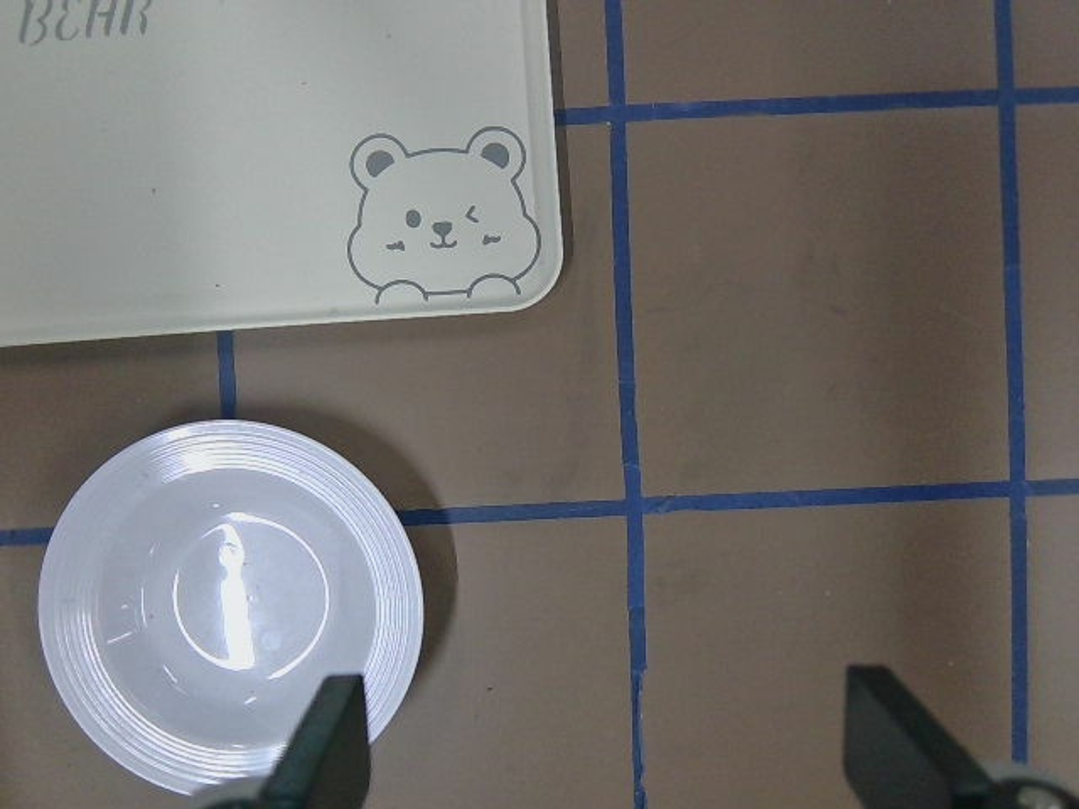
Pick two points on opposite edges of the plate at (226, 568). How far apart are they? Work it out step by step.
Actual span ≈ 22.2 cm
Edge pixels: (46, 657), (407, 540)
Span in the image = √((407 − 46)² + (657 − 540)²) = 379 px
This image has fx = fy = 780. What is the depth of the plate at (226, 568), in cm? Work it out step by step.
Distance from the camera = focal length × actual span ÷ span in the image = 780 × 22.2 ÷ 379 = 45.7 cm
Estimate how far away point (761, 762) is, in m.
0.49
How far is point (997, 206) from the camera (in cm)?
47.4
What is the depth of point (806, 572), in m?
0.48
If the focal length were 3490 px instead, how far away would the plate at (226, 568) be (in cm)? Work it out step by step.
Distance from the camera = focal length × actual span ÷ span in the image = 3490 × 22.2 ÷ 379 = 204.4 cm
